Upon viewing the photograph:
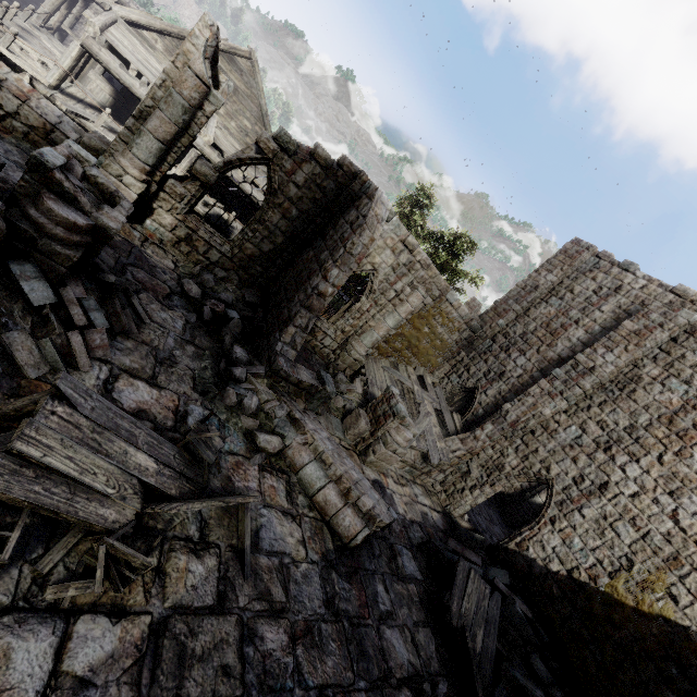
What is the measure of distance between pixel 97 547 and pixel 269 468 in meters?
3.93

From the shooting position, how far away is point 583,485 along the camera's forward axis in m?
11.8

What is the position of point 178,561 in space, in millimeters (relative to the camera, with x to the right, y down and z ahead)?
(-2409, 3009, 4926)

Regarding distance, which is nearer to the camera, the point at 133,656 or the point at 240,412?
the point at 133,656

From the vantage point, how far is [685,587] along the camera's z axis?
9.29 meters

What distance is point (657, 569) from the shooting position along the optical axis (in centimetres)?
978

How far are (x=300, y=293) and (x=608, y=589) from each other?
12500 mm

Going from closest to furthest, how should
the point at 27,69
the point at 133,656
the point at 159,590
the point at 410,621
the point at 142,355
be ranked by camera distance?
the point at 133,656 → the point at 159,590 → the point at 142,355 → the point at 410,621 → the point at 27,69

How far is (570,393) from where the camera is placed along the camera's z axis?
43.1 ft

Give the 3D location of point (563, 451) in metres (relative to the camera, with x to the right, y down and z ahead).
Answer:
(7.84, 3.75, 12.70)

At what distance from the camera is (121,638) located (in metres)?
3.90

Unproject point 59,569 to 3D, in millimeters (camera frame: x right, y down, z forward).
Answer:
(-3226, 2461, 3889)

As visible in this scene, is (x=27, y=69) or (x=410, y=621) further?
(x=27, y=69)

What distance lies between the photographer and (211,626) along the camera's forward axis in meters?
4.70

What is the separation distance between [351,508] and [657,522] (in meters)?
9.43

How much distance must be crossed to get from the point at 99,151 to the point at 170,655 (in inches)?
443

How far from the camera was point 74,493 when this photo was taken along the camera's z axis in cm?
397

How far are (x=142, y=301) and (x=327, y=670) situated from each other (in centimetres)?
816

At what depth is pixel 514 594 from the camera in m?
10.9

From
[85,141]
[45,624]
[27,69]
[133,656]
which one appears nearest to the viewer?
[45,624]

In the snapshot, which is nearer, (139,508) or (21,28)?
(139,508)

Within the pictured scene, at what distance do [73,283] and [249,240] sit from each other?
21.0ft

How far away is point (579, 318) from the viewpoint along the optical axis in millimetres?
14758
